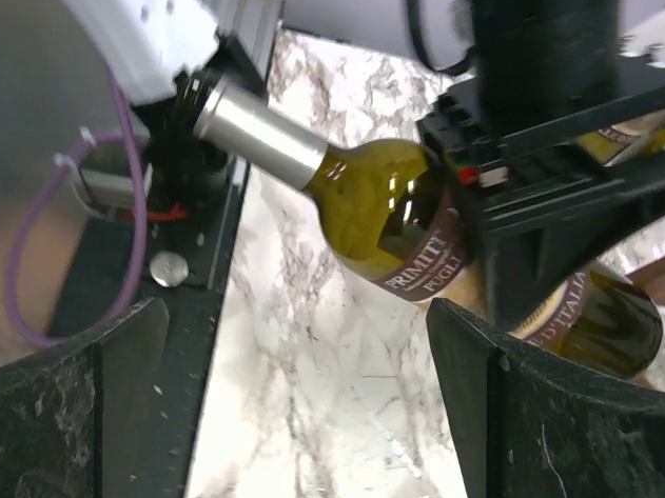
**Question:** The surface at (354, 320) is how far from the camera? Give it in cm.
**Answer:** 39.9 cm

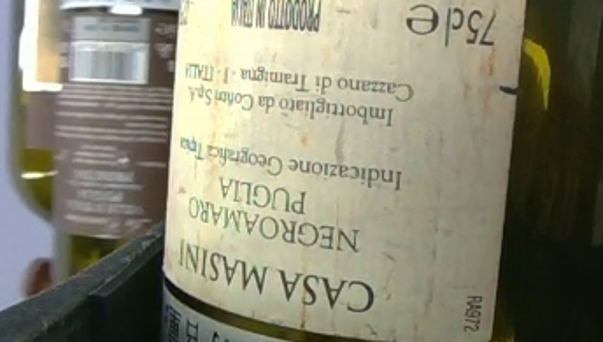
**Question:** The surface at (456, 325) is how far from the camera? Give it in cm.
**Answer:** 9.5 cm

